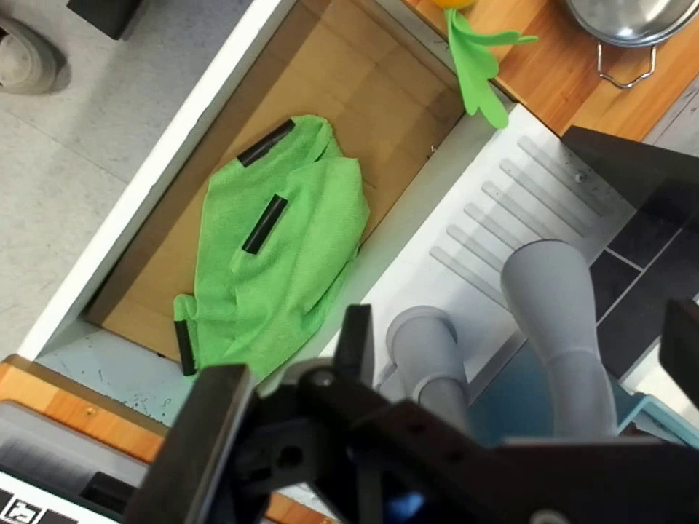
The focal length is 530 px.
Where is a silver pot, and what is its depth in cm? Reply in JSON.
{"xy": [628, 22], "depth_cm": 31.2}
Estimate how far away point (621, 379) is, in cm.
30.4
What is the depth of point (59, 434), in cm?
34.4
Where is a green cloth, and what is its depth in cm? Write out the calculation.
Pixel: (256, 308)
Edge pixels: (201, 226), (345, 268)
Size in pixels = sqrt((345 - 201)^2 + (268 - 226)^2) = 150 px
Actual size: about 11.4 cm
Depth = focal length * actual size / size in pixels = 530 * 11.4 / 150 = 40.3 cm
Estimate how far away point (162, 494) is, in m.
0.08
